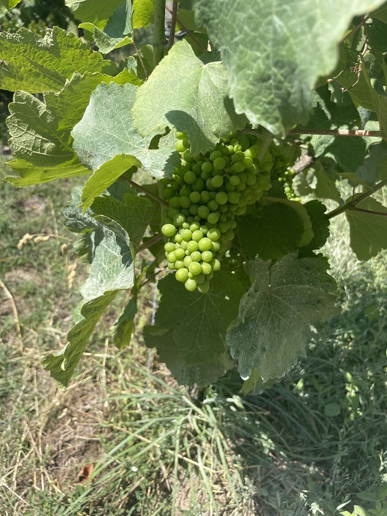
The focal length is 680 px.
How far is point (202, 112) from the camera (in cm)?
48.9
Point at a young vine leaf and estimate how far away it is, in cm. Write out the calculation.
Position in the image: (280, 314)
Opposite edges: (242, 377), (313, 258)
Size in pixels = √((313 − 242)² + (377 − 258)²) = 139 px
True size ≈ 12.4 cm
Depth = focal length × true size / size in pixels = 680 × 12.4 / 139 = 60.7 cm
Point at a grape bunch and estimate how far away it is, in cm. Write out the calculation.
Position in the image: (209, 204)
Opposite edges: (179, 280), (236, 138)
Size in pixels = √((236 − 179)² + (280 − 138)²) = 153 px
True size ≈ 11.8 cm
Depth = focal length × true size / size in pixels = 680 × 11.8 / 153 = 52.4 cm
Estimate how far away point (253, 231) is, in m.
0.612
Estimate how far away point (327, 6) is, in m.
0.374
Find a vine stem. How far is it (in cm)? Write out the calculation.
Position in the image: (146, 191)
Opposite edges: (121, 175), (168, 206)
Size in pixels = √((168 − 121)² + (206 − 175)²) = 56 px
True size ≈ 4.8 cm
Depth = focal length × true size / size in pixels = 680 × 4.8 / 56 = 58.3 cm
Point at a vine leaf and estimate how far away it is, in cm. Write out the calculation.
Position in the image: (93, 288)
Opposite edges: (64, 385), (113, 220)
Size in pixels = √((113 − 64)² + (385 − 220)²) = 172 px
True size ≈ 14.8 cm
Depth = focal length × true size / size in pixels = 680 × 14.8 / 172 = 58.5 cm
